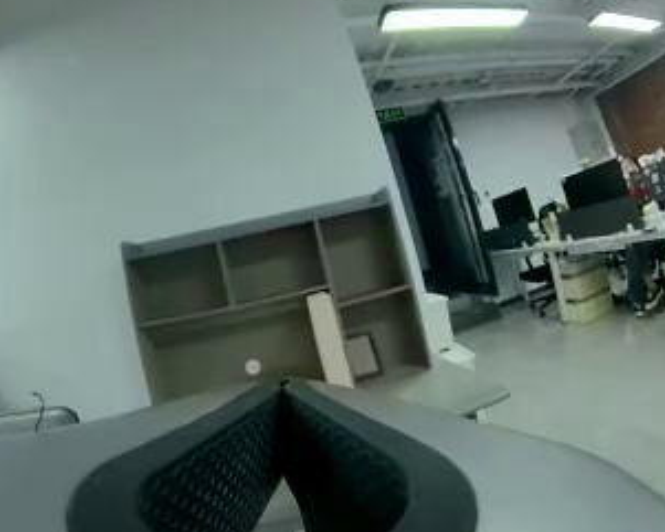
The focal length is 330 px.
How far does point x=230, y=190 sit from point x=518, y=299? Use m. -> 3.80 metres
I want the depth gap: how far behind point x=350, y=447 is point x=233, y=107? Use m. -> 0.99 metres
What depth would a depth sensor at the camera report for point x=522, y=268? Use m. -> 3.72 metres
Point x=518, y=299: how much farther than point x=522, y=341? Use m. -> 1.05 metres
